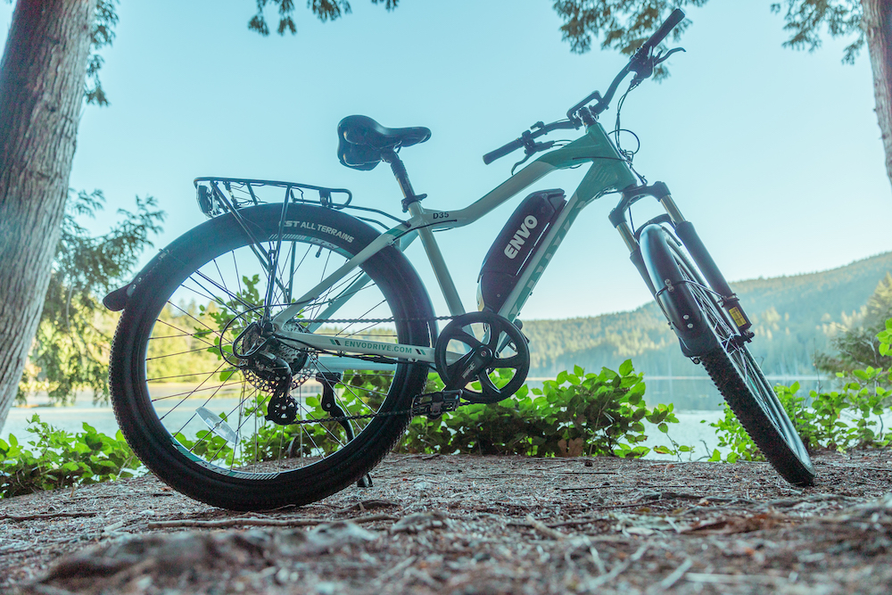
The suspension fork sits 4.2 ft from the camera.
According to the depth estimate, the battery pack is 4.3 ft from the camera.
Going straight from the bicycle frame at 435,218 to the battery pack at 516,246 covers 0.6 ft.
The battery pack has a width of 0.3 ft.
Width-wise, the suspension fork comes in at 0.5 ft.
